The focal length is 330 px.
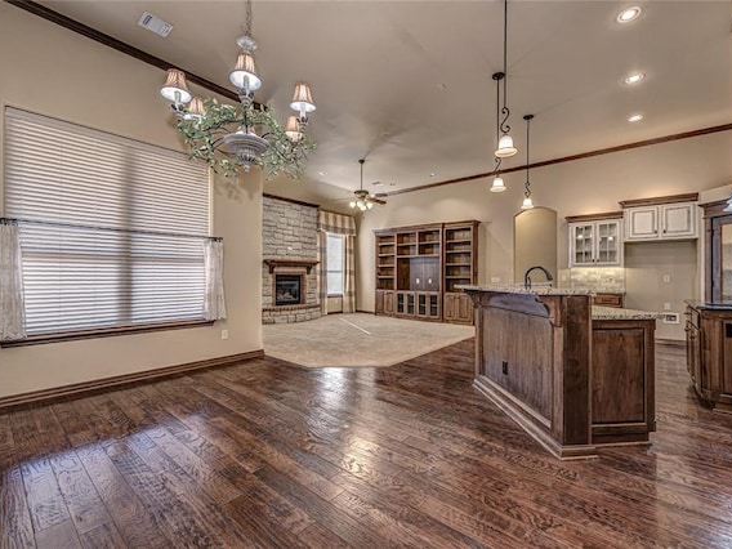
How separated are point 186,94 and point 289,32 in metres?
1.20

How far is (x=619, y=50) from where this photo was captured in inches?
134

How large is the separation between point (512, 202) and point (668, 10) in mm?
4560

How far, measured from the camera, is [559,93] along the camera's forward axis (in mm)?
4262

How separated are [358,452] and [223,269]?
3.04m

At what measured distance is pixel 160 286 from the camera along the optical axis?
3950 mm

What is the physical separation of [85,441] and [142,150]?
2.92 metres

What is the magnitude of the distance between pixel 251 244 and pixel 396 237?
5.21 metres

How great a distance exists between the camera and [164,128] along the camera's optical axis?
3866mm

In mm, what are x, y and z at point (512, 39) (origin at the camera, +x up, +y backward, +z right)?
(2380, -3289, 1485)

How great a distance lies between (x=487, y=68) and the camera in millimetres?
3792

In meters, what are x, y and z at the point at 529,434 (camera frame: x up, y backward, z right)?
(-1.21, -2.45, 1.24)

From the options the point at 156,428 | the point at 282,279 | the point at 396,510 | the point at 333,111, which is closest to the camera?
the point at 396,510

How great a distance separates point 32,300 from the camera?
315 centimetres

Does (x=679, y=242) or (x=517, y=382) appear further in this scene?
(x=679, y=242)

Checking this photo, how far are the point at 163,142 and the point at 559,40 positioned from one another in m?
4.41

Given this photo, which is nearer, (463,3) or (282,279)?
(463,3)

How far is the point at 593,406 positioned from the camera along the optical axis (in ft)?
7.53

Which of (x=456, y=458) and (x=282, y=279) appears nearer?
(x=456, y=458)

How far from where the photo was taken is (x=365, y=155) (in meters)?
6.72

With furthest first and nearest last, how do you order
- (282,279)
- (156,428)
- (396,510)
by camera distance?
(282,279) > (156,428) > (396,510)

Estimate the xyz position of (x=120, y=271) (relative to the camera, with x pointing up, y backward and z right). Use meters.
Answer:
(0.04, -3.67, -2.63)

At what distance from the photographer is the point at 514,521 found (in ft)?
5.25
